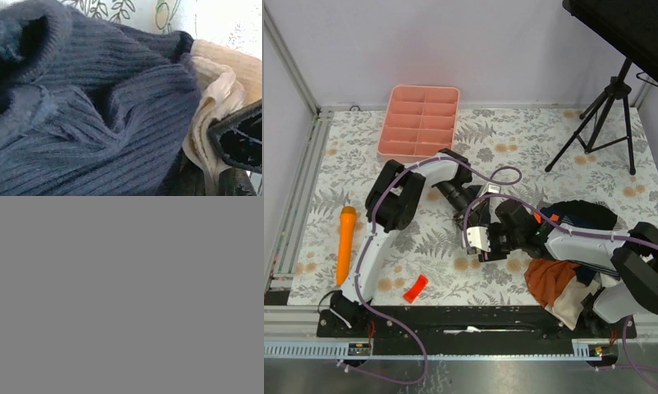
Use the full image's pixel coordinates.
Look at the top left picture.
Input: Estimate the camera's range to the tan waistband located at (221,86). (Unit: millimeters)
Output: 130 mm.
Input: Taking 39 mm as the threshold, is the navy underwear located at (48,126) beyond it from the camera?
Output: Yes.
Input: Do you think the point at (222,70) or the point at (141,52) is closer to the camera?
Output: The point at (141,52).
